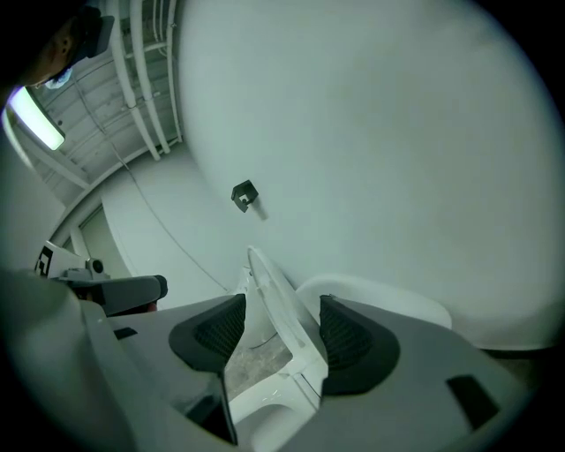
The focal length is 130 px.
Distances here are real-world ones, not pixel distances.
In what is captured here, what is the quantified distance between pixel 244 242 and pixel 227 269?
0.431 m

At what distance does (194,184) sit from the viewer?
1.676 m

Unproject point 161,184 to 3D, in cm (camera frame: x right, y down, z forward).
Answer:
(-172.8, -59.9, 148.7)

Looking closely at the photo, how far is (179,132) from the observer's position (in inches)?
55.32

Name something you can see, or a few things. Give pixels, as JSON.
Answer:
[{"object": "thin white lid", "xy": [267, 284]}]

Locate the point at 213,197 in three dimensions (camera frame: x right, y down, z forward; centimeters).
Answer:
(-97.5, -40.1, 174.6)

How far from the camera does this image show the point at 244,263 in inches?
68.28

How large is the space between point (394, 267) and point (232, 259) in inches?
67.83

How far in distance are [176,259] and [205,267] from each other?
402 millimetres

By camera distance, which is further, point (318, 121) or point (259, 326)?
point (259, 326)

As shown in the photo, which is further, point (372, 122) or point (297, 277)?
point (297, 277)

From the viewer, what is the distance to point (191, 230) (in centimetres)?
155.7

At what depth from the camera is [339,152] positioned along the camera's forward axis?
29.0 cm

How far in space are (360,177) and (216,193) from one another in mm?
1690

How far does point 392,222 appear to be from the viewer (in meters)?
0.277

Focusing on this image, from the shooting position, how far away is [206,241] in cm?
160.8

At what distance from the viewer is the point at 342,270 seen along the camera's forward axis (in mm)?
541

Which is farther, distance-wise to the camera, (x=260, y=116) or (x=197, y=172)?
(x=197, y=172)
